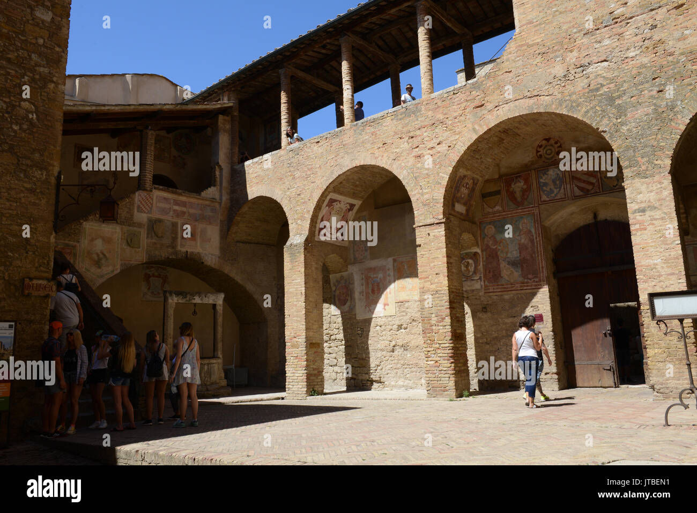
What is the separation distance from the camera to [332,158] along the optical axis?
1307 cm

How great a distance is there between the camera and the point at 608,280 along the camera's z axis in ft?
38.0

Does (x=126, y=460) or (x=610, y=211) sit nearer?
(x=126, y=460)

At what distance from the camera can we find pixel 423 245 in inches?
436

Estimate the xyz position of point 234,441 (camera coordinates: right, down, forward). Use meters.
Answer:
(-1.22, 1.98, 5.60)

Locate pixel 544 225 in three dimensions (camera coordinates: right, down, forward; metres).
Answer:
(4.45, -0.71, 11.92)

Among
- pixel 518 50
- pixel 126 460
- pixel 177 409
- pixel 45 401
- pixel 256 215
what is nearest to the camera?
pixel 126 460

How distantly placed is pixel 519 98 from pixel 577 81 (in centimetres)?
106

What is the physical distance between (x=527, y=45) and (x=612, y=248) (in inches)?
188

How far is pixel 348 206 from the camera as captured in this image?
1411cm

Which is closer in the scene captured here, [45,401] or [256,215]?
[45,401]

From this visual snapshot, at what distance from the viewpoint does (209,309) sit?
666 inches

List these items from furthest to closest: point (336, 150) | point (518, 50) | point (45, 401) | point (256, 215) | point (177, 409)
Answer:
point (256, 215), point (336, 150), point (518, 50), point (177, 409), point (45, 401)

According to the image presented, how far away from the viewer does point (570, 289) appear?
12.0m

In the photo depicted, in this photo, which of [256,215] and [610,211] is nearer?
[610,211]

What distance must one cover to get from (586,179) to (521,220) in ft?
5.29

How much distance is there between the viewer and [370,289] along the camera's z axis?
14641 mm

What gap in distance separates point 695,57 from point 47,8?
10089 mm

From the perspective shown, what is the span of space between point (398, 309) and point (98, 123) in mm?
9326

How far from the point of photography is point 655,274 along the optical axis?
8.37 m

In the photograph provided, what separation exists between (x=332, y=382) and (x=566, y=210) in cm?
804

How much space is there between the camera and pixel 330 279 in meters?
15.6

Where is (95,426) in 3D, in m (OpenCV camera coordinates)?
(-3.49, 2.34, 7.23)
